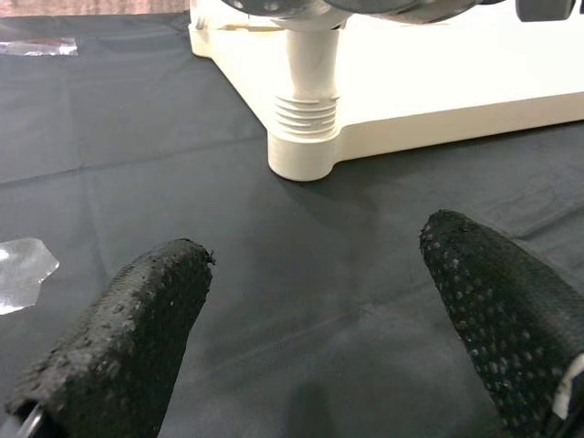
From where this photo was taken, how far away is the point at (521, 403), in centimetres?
Its depth is about 6.7 centimetres.
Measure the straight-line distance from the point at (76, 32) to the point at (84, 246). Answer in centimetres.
That's roughly 50.5 centimetres.
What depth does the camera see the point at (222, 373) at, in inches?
Somewhere near 6.3 inches.
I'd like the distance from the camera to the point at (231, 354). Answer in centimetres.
16.8 centimetres, roughly.
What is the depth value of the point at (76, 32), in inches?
It's roughly 22.1 inches from the lens.
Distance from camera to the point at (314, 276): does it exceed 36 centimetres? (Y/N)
N
